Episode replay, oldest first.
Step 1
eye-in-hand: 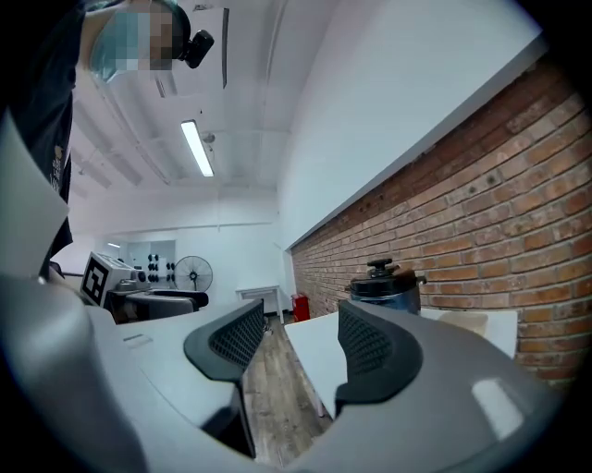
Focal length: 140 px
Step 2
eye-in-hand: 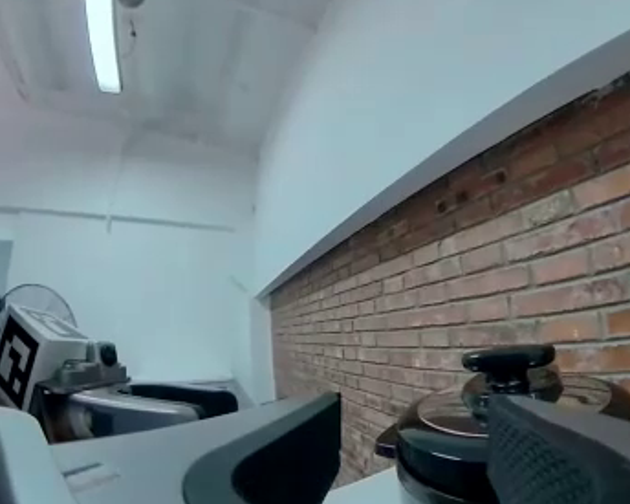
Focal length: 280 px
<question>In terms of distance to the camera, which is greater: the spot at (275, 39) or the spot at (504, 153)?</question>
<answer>The spot at (275, 39)</answer>
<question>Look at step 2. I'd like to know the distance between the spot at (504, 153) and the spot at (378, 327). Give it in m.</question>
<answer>0.7 metres</answer>
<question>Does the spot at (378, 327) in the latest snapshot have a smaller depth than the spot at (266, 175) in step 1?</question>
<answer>Yes</answer>
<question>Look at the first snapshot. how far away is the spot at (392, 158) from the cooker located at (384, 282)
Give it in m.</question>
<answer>0.5 metres</answer>
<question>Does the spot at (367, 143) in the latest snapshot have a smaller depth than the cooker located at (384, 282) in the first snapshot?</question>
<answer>No</answer>
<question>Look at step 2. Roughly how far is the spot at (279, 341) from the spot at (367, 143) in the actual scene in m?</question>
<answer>1.9 metres</answer>
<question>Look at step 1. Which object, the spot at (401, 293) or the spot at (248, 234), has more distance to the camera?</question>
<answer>The spot at (248, 234)</answer>
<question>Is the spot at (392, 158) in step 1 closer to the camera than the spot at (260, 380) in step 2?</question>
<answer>Yes</answer>
